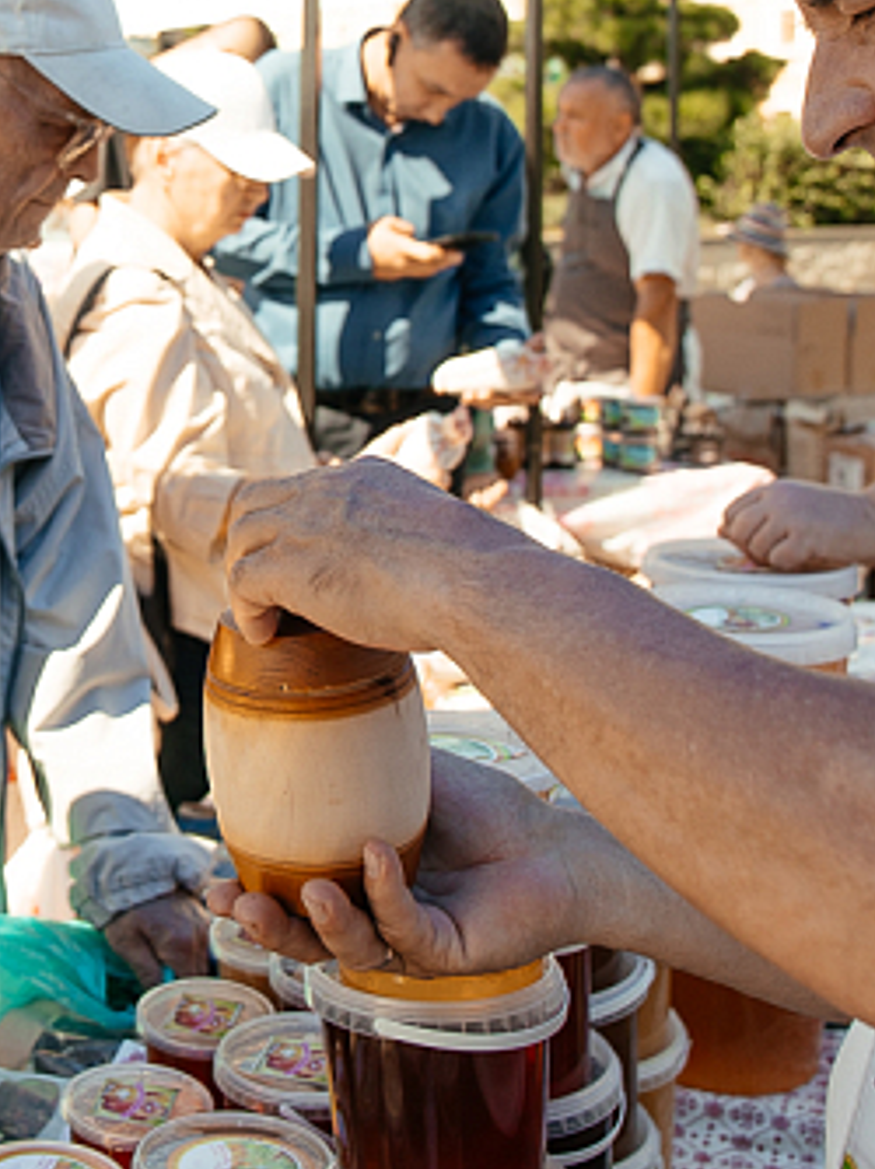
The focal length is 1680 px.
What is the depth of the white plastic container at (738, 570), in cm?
249.0
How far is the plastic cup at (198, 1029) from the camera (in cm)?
169.1
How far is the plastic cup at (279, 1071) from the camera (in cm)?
158.2
